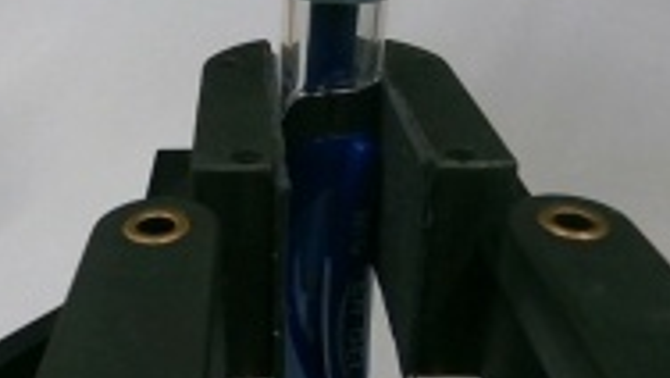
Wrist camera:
Q1. If you measured from the camera, how much farther would the spot at x=48, y=180 be than the spot at x=240, y=276?
A. 21 centimeters
B. 11 centimeters
C. 15 centimeters
A1. A

Q2. Where along the depth axis is the spot at x=343, y=294, counting from the camera?
A. 15 centimeters
B. 10 centimeters
C. 6 centimeters
D. 4 centimeters
A2. B

Q3. What depth does the camera see the spot at x=169, y=73 at?
A. 34 centimeters
B. 130 centimeters
C. 67 centimeters
D. 17 centimeters
A3. A

Q4. How much distance separates the camera from the spot at x=315, y=19?
A. 4 centimeters
B. 8 centimeters
A4. B

Q5. What's the camera's distance to the spot at x=69, y=98?
A. 71 centimeters
B. 33 centimeters
A5. B

